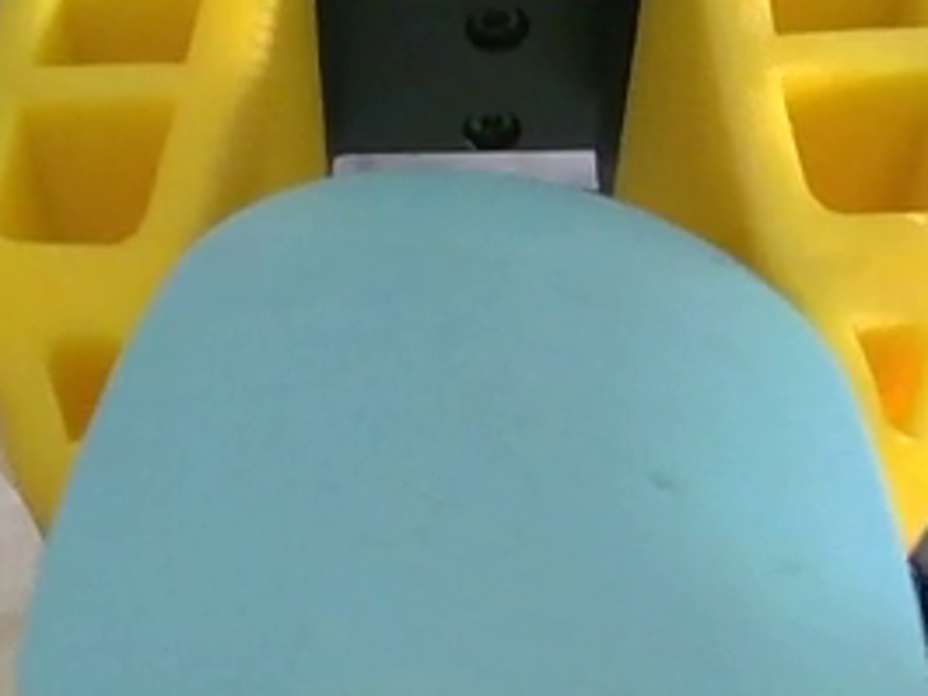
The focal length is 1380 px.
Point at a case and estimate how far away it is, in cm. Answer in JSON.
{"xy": [485, 610], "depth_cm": 5.9}
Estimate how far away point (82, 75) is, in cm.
9.5
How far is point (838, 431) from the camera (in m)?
0.068
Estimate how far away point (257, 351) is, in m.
0.072
